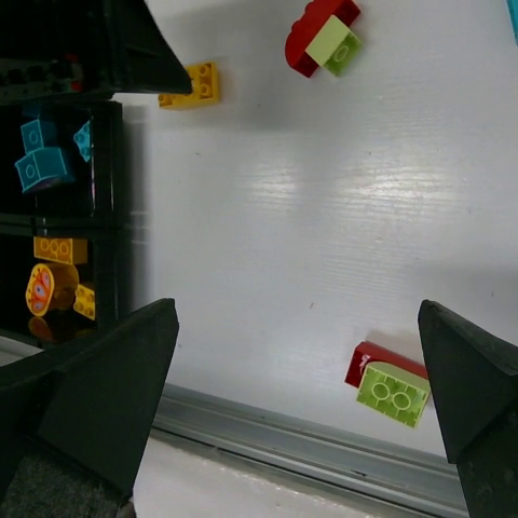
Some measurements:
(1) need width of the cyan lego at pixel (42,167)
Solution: About 40 millimeters.
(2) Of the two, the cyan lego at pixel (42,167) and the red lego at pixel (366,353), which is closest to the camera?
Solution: The red lego.
